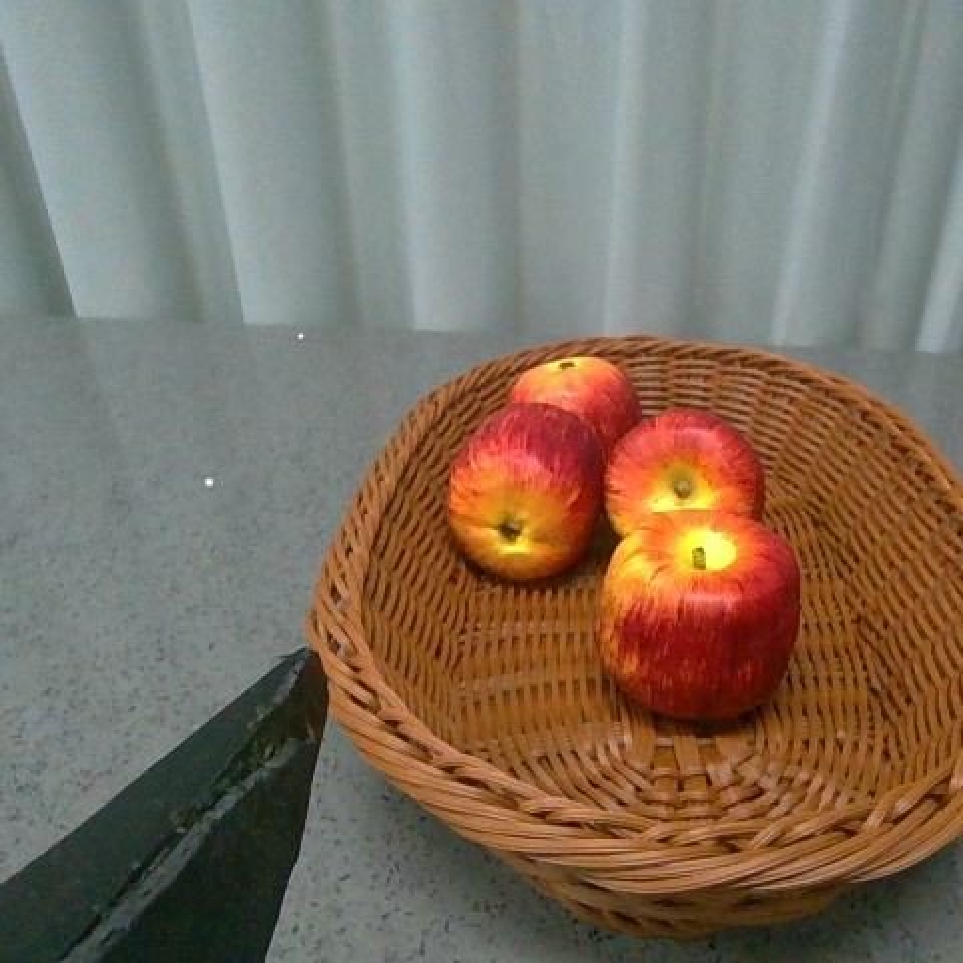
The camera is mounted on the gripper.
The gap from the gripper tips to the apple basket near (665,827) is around 9.4 cm.
